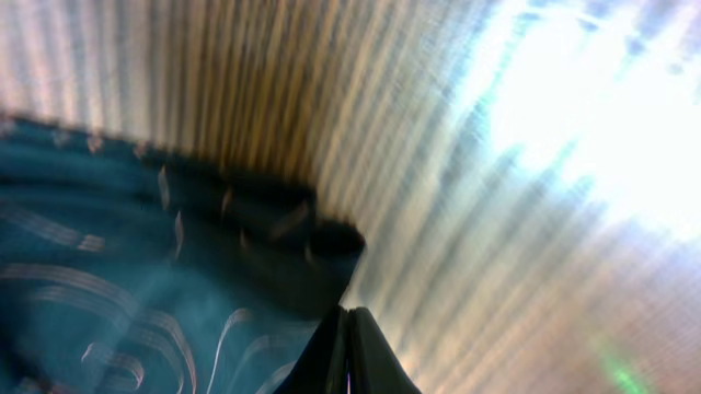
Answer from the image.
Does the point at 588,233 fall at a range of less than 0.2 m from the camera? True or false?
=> true
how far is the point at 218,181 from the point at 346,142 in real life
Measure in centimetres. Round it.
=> 3 cm
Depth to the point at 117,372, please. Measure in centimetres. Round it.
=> 12 cm
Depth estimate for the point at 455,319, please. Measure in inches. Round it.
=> 5 in
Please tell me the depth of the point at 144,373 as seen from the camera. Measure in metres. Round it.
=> 0.12 m
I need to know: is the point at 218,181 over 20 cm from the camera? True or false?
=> false
